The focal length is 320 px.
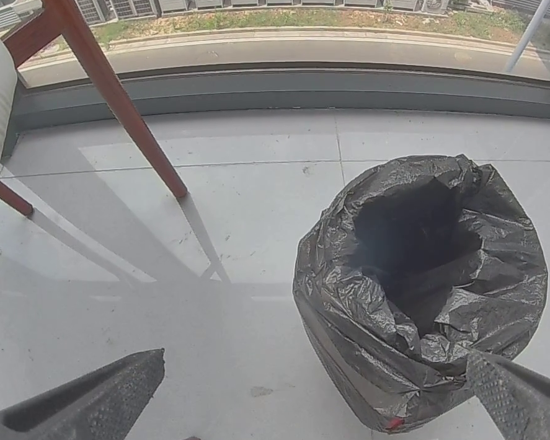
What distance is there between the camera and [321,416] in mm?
428

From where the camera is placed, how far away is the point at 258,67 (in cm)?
66.2

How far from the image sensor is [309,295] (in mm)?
287

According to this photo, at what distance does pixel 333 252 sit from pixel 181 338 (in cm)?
32.3

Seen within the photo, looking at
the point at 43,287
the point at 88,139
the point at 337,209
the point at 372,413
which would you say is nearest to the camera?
the point at 372,413

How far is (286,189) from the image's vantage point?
1.931ft

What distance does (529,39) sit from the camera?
54.1 centimetres

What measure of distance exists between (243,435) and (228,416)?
0.118ft

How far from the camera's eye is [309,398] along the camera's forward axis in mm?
441

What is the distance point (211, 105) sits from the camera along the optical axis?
2.164 feet

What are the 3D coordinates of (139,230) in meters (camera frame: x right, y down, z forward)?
(-0.245, 0.020, 0.565)

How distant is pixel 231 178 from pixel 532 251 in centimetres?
49.2

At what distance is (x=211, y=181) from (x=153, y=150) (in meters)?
0.162

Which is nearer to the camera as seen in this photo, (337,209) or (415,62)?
(337,209)

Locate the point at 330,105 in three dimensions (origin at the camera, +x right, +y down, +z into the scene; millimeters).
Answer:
(117, -247, 661)

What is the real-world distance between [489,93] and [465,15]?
19.4 centimetres

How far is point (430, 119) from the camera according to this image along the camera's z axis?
650 millimetres

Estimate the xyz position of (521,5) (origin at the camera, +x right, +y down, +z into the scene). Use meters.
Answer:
(0.516, -0.452, 0.476)

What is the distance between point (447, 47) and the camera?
607 mm

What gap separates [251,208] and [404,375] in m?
0.401

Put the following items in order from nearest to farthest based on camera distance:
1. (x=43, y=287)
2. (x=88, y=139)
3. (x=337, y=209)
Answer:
(x=337, y=209), (x=43, y=287), (x=88, y=139)

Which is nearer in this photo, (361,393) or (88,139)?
(361,393)
